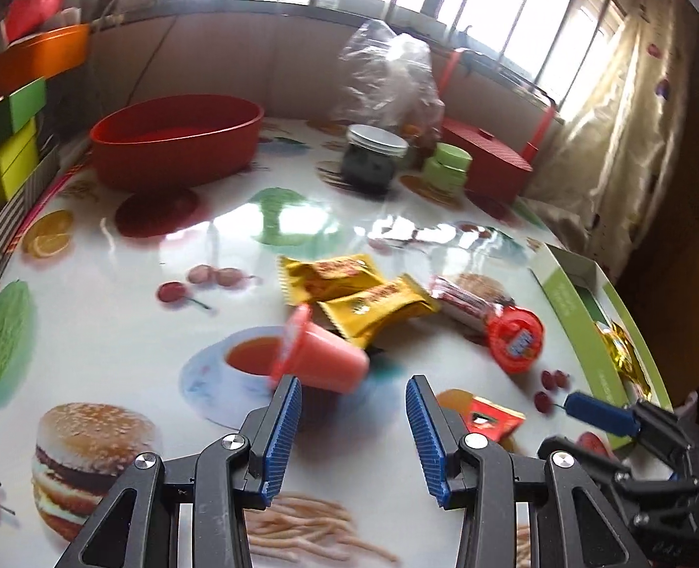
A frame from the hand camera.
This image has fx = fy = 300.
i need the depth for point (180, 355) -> 14.9cm
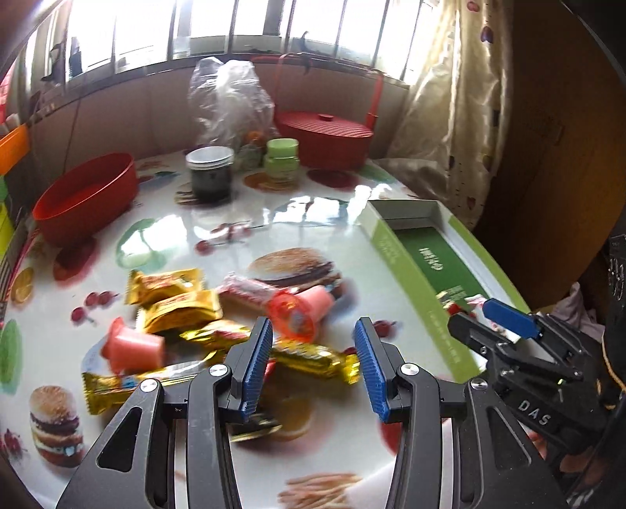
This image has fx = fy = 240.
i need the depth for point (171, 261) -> 23.0cm
